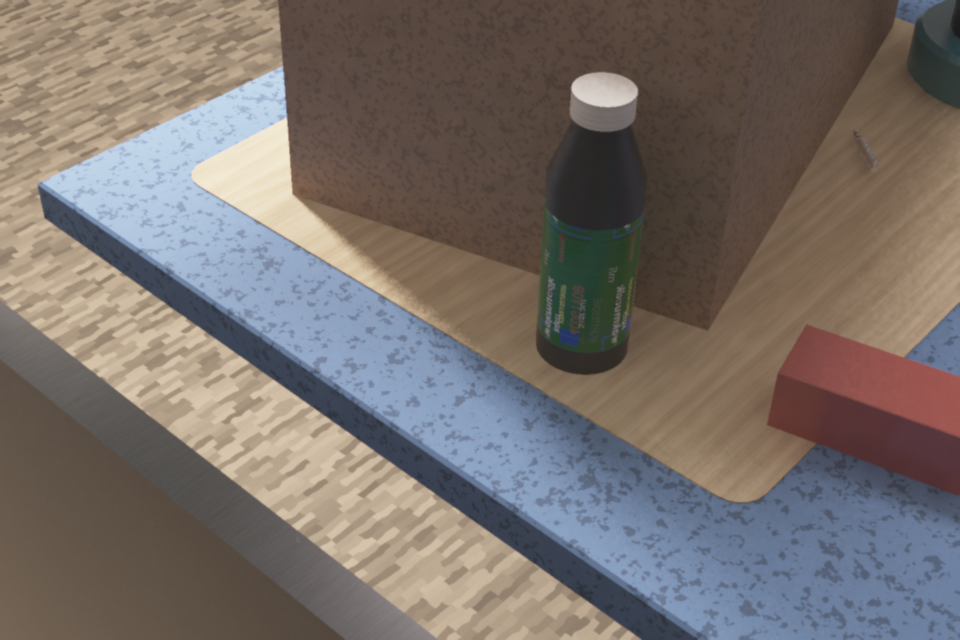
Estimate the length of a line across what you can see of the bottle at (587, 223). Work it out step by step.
Physical span ≈ 4.7 cm
Endpoints: (543, 220), (641, 227)
Apparent span = √((641 - 543)² + (227 - 220)²) = 98 px
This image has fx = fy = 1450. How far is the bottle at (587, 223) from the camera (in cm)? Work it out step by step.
Distance from the camera = focal length × physical span / apparent span = 1450 × 4.7 / 98 = 69.5 cm
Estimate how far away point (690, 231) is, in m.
0.737
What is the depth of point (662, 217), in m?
0.740
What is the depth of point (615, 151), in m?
0.664
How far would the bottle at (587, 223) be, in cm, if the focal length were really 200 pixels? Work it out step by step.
Distance from the camera = focal length × physical span / apparent span = 200 × 4.7 / 98 = 9.6 cm
